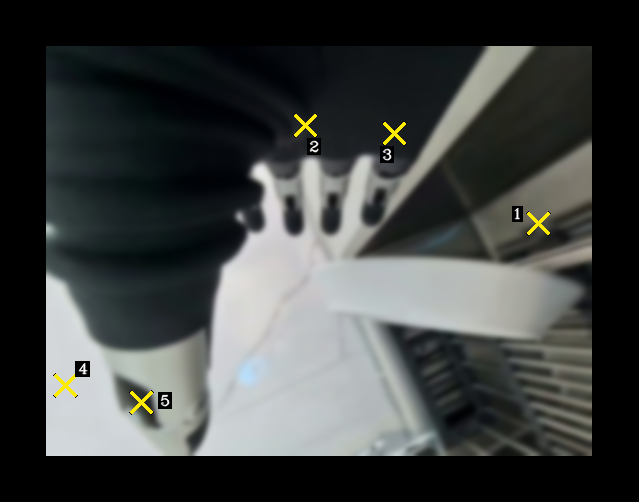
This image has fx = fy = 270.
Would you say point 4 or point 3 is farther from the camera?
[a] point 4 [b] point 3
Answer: [a]
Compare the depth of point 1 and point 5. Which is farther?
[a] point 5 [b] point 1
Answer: [b]
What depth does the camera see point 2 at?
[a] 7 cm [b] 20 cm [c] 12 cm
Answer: [a]
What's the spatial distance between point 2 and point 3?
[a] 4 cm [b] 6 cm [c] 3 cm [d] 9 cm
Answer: [c]
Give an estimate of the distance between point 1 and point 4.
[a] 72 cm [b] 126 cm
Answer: [a]
